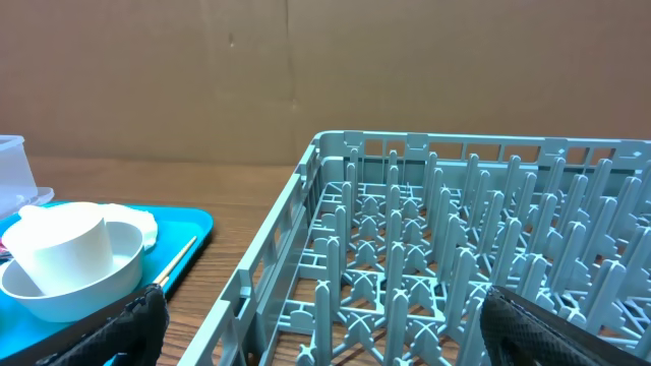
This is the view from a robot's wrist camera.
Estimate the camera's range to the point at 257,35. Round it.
55 centimetres.

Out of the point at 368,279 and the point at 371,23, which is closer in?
The point at 368,279.

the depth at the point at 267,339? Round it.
26 centimetres.

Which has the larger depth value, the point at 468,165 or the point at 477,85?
The point at 477,85.

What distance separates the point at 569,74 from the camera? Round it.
51 centimetres.

